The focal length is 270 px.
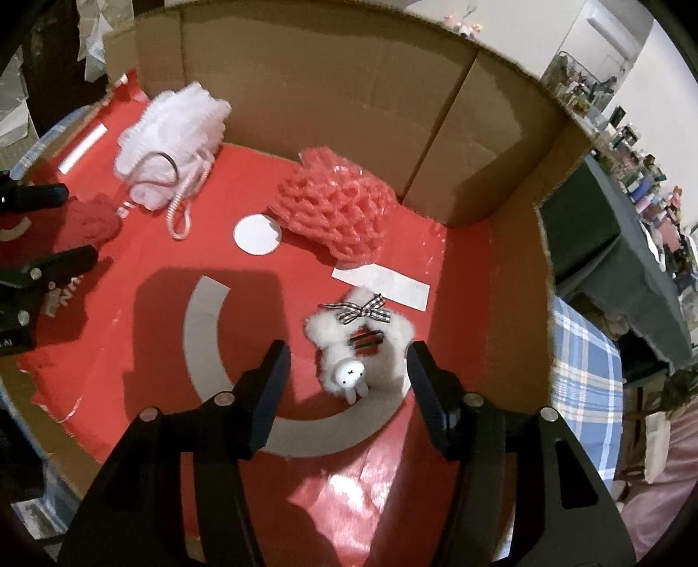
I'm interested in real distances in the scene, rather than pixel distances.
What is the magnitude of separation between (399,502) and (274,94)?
0.271 meters

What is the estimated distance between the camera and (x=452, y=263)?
0.619ft

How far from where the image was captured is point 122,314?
0.122 metres

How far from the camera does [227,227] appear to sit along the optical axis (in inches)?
6.53

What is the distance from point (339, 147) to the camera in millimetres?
182

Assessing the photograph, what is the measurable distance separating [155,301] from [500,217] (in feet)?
0.772

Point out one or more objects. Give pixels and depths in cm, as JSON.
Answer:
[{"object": "fluffy white scrunchie", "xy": [362, 345], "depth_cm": 13.8}]

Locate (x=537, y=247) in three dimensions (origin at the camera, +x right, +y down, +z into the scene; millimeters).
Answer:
(103, -17, 118)

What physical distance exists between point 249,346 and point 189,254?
0.071 m

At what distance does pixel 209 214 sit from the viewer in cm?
16.7

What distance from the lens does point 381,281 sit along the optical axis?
175 millimetres

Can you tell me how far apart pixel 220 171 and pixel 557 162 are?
0.782ft

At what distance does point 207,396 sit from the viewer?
0.386 ft

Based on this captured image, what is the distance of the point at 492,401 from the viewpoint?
0.106 m

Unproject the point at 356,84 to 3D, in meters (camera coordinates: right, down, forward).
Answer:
(0.006, -0.121, 0.137)

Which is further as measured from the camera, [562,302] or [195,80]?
[562,302]

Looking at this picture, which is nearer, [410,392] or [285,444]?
[285,444]
